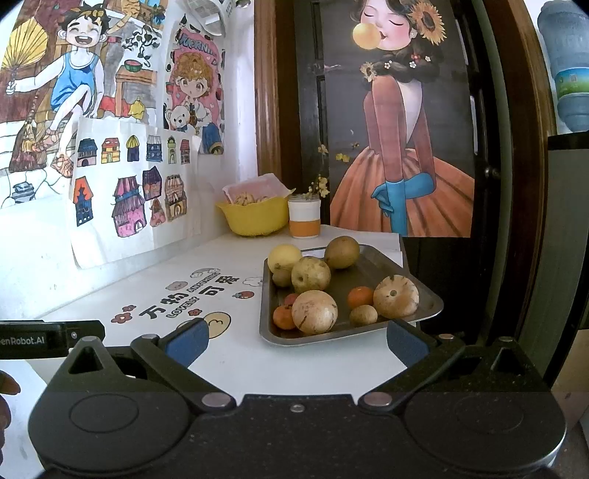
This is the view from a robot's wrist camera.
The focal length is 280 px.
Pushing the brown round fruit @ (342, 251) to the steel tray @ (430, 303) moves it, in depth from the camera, closer
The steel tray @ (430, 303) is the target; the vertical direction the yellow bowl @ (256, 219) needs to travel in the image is down.
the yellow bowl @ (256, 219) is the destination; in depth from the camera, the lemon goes farther
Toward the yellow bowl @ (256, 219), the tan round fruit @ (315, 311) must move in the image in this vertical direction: up.
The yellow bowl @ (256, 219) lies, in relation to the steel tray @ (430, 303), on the left side of it in the image.
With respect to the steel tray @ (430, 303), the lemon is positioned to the left in the frame.
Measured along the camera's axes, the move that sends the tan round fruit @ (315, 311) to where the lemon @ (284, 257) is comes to 0.04m left, 0.05m up and 0.16m forward.
